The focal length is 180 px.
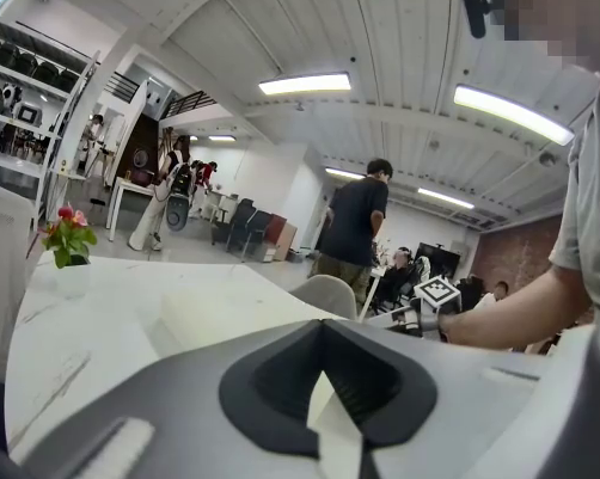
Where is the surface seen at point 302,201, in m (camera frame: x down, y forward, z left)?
(-0.952, 4.393, -0.069)

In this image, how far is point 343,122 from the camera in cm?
263.2

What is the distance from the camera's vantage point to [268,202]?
4.068 meters

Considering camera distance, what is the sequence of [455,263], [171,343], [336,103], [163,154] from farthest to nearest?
[163,154], [455,263], [336,103], [171,343]

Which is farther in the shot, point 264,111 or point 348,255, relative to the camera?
point 264,111

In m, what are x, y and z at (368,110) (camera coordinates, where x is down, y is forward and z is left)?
(-1.763, 2.006, -0.912)

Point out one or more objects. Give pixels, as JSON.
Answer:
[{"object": "folder", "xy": [221, 311]}]

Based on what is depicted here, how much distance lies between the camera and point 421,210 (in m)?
4.370

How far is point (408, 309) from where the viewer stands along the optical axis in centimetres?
28.5

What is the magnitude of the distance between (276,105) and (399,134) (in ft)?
7.070

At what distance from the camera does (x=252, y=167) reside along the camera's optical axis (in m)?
4.261

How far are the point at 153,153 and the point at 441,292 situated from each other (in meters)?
7.263

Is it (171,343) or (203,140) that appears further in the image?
(203,140)

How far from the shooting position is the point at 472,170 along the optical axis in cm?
214.6

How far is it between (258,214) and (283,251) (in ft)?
3.671

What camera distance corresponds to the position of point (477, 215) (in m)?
3.266

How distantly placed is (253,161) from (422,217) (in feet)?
15.706

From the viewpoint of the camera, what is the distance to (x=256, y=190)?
4194 millimetres
